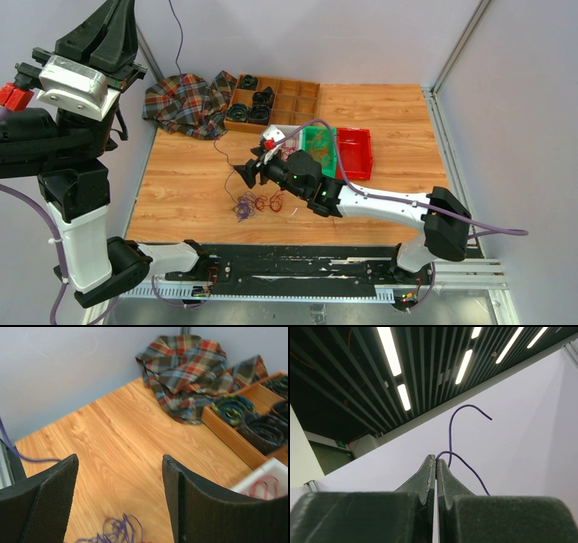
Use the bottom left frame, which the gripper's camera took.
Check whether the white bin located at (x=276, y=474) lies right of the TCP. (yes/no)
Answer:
Yes.
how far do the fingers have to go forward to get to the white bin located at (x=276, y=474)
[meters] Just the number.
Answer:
0.084
